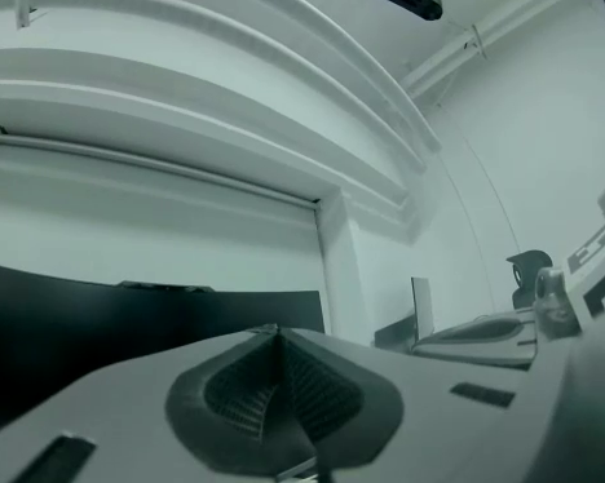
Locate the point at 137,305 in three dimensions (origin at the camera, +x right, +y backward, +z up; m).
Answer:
(-0.193, -0.178, -0.079)

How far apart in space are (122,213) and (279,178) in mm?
726

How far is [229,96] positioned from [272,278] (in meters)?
0.834

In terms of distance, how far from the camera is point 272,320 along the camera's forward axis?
0.949ft

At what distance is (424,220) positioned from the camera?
64.98 inches

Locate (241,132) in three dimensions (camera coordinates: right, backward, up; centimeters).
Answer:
(-25.9, -75.6, 48.1)

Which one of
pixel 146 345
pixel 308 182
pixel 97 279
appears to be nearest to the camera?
pixel 146 345

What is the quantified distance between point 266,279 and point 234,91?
839 millimetres

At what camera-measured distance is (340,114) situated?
1.314 meters

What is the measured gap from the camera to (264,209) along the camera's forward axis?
96.5cm

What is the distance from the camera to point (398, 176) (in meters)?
1.733

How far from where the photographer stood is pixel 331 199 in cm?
116.4

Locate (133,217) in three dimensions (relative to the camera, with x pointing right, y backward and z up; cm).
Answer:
(-61.0, -55.4, 8.7)

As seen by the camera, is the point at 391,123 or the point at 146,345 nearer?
the point at 146,345

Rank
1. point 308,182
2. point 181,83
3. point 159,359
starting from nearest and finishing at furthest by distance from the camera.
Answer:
point 159,359
point 181,83
point 308,182

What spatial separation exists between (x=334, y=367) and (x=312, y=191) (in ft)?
3.654

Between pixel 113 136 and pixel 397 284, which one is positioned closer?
pixel 113 136

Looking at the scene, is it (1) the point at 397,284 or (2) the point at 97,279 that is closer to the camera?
(2) the point at 97,279

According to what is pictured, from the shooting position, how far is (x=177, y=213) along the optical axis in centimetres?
67.2

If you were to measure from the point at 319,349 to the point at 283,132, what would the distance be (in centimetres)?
104.2

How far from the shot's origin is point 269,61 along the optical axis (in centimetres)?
57.3

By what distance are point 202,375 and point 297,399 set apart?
5.7 cm

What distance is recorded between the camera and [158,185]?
0.645 meters
